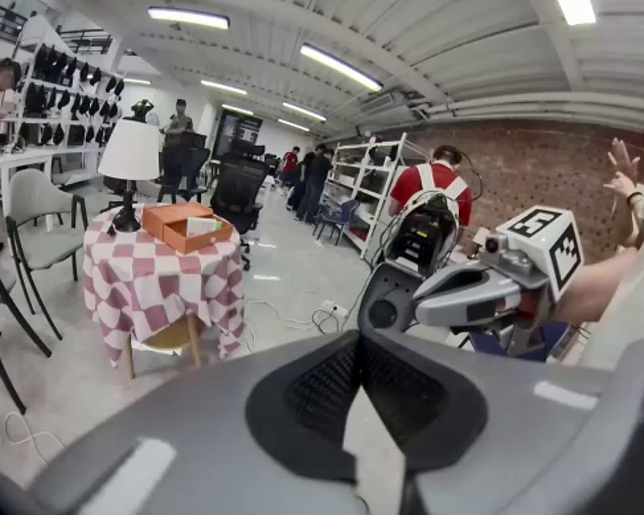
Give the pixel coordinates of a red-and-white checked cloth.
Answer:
(161,282)

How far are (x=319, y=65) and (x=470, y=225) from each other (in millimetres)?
3606

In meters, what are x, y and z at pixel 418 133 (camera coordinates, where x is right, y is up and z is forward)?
(1.657, 2.187, 2.838)

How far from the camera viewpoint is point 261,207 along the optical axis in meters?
1.748

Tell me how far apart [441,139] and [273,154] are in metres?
4.824

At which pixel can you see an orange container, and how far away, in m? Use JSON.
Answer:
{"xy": [187, 227], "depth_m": 0.700}

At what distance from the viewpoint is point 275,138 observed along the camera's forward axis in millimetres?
5410

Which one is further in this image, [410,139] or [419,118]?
[410,139]

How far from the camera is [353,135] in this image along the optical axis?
4.819m

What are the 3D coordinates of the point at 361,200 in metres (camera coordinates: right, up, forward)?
(0.749, 1.092, 3.662)

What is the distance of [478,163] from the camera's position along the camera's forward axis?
72.28 inches

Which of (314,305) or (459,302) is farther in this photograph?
(314,305)

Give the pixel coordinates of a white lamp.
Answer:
(128,156)

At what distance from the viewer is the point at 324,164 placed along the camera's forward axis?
11.798ft

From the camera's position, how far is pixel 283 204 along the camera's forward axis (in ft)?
16.453

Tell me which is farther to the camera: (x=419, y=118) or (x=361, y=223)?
(x=361, y=223)

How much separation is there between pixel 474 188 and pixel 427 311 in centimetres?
261.9

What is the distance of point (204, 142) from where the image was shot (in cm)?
194.0

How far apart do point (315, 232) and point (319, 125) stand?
3618mm

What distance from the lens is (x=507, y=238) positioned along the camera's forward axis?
5.68 inches
